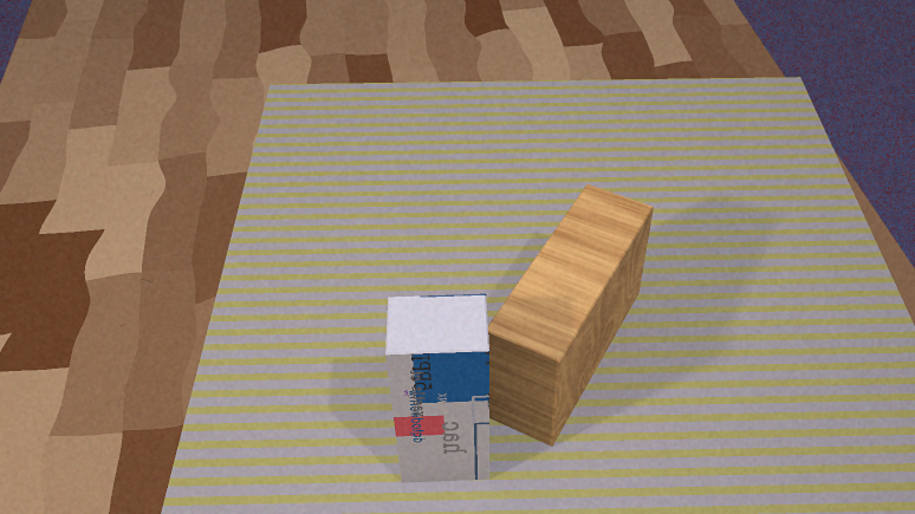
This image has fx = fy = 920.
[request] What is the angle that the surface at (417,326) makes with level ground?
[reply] 0 deg
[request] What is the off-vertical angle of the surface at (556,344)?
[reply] 90 deg
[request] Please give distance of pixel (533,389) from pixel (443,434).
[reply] 5.2 centimetres
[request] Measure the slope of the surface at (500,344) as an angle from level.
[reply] 89 deg
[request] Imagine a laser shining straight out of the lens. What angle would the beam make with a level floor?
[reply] 46 deg
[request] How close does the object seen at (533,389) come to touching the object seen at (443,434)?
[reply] 0.4 centimetres
